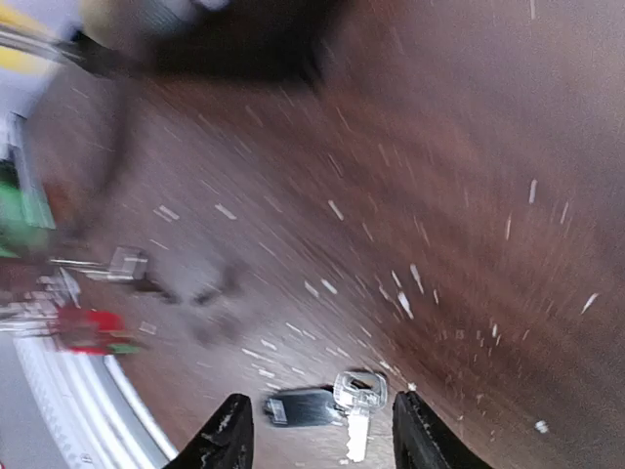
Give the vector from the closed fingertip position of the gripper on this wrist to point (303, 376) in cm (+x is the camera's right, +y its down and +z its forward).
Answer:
(-0.9, 2.1, 7.0)

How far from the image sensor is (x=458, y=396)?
137 mm

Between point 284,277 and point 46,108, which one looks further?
point 46,108

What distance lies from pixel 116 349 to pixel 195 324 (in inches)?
3.35

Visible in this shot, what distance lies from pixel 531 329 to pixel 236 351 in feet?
0.514

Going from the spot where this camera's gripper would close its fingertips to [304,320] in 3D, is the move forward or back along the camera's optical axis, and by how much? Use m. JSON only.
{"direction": "forward", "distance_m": 0.076}

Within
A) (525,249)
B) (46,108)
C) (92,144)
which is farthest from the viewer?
(46,108)

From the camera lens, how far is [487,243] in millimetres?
146

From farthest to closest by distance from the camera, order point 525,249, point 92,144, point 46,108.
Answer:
point 46,108
point 92,144
point 525,249

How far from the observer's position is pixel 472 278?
0.478 ft

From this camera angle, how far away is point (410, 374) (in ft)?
0.479

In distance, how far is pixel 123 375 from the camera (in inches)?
7.95

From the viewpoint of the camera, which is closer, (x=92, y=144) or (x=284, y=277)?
(x=284, y=277)

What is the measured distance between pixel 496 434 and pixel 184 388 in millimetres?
182

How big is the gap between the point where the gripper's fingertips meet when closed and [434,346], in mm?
76

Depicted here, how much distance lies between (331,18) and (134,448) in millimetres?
347

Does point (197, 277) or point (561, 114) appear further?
point (197, 277)

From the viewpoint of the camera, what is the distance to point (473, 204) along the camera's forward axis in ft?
0.497

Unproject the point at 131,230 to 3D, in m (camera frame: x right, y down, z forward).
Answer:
(-0.138, -0.001, 0.221)

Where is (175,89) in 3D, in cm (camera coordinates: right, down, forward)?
(-11.4, -11.5, 23.6)

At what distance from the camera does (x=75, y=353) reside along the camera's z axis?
0.224 m

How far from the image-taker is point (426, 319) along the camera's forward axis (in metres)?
0.149

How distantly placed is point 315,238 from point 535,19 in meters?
0.205

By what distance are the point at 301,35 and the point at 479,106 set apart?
0.111 meters

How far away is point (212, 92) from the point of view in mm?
220

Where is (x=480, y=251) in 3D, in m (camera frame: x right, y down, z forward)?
(0.079, 0.010, 0.146)

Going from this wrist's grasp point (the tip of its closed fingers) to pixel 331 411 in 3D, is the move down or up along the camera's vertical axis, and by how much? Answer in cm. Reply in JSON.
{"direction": "down", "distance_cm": 3.8}
